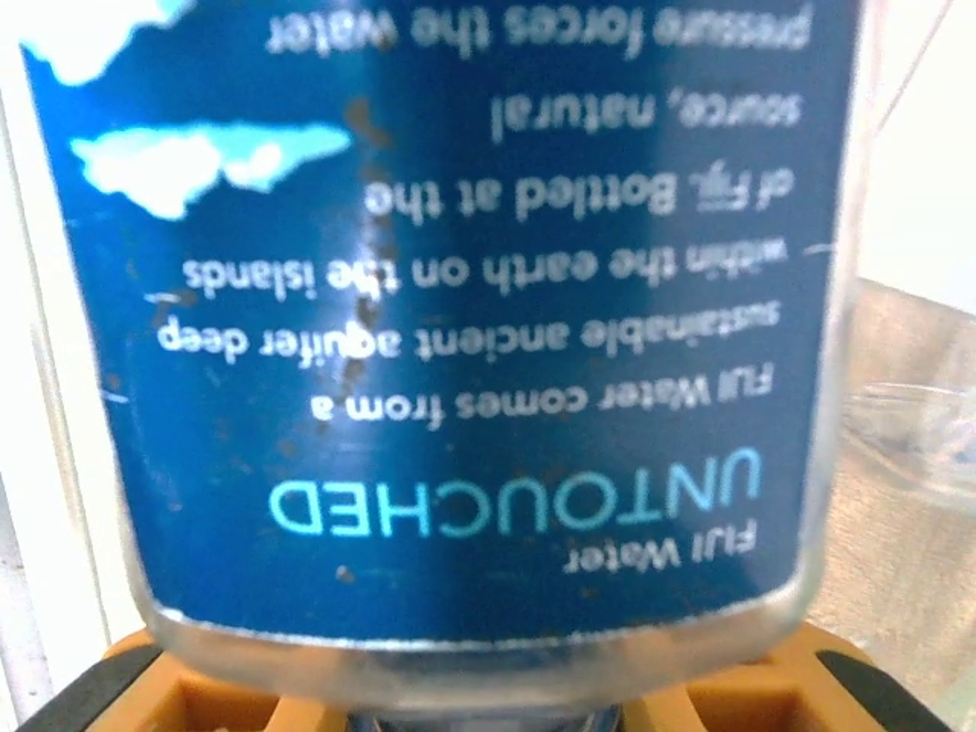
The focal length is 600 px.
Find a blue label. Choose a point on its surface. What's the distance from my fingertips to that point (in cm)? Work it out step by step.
Where the fingertips would meet: pixel (488, 578), depth ≈ 9.4 cm
Blue label: pixel (455, 281), depth ≈ 3.9 cm
Ahead = object depth - fingertip depth = 3.9 - 9.4 = -5.5 cm
Right of the fingertips ≈ -0.3 cm
Down from the fingertips ≈ -3.9 cm
Total distance = √(ahead² + right² + down²) = √((-5.5)² + (-0.3)² + (-3.9)²) = 6.7 cm
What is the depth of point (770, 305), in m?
0.04
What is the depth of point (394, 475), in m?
0.04
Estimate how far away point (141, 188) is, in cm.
3.8
